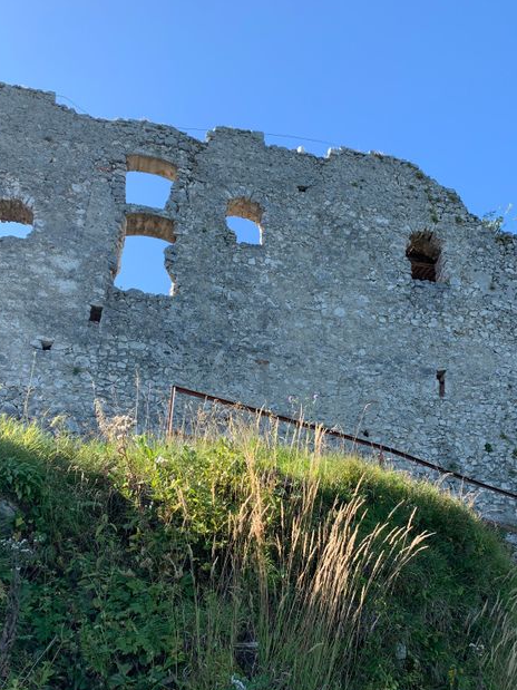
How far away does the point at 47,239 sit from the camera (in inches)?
442

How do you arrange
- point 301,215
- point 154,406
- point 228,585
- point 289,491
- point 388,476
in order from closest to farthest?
point 228,585, point 289,491, point 388,476, point 154,406, point 301,215

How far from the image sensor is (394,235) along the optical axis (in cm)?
1293

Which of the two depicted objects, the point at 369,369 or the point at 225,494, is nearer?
the point at 225,494

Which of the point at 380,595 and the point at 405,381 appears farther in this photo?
the point at 405,381

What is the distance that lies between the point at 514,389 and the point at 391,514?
782cm

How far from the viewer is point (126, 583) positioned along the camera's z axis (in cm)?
426

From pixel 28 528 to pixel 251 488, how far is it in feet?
4.98

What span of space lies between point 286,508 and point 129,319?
21.8ft

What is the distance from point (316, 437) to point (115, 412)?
503cm

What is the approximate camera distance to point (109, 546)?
14.8ft

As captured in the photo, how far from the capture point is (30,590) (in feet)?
13.2

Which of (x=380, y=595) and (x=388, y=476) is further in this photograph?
(x=388, y=476)

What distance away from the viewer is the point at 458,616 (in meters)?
5.13

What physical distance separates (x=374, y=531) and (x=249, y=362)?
631cm

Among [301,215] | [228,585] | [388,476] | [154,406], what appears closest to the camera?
[228,585]

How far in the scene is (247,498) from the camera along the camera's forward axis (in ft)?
15.0

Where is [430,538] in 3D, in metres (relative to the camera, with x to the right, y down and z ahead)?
(1.49, 1.68, 5.86)

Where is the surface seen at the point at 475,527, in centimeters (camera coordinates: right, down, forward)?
(201, 170, 627)

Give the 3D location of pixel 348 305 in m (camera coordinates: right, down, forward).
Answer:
(1.60, -0.70, 12.11)

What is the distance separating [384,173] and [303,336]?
408 cm

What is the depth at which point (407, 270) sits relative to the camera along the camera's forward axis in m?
12.7

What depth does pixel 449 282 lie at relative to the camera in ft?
42.3
